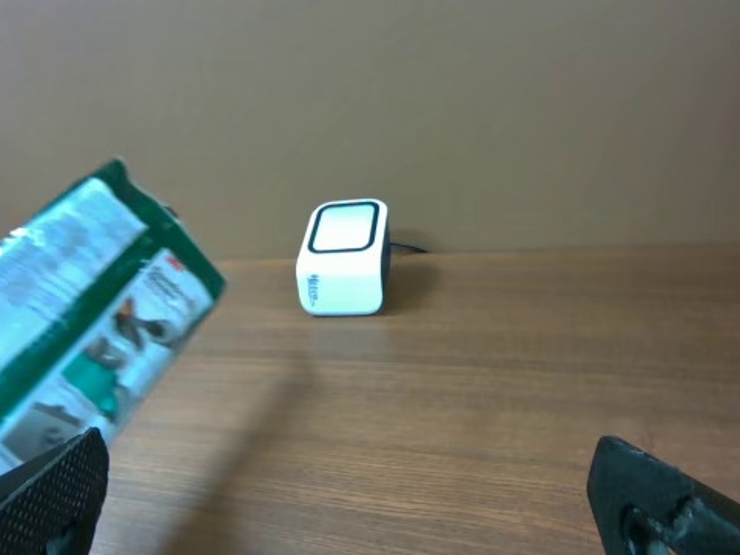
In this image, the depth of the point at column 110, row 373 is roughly 11.0 inches.
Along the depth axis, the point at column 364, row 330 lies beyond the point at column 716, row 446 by 6.9 inches.
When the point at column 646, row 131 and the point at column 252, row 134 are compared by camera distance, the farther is the point at column 252, row 134.
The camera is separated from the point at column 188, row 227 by 27.6 inches.
